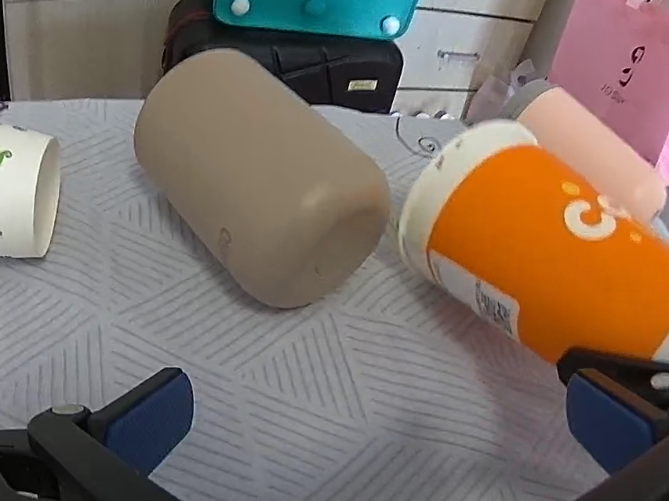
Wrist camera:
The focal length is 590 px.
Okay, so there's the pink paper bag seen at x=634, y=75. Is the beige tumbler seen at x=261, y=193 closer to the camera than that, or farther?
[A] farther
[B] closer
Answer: [B] closer
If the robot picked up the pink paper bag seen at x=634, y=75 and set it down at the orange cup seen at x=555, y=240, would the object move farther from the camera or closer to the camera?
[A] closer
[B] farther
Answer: [A] closer
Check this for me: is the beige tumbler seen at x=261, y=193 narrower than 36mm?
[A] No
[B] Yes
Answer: [A] No
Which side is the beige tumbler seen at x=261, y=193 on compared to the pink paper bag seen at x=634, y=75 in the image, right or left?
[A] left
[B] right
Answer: [A] left
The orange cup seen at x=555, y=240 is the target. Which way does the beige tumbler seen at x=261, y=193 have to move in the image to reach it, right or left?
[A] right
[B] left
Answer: [A] right
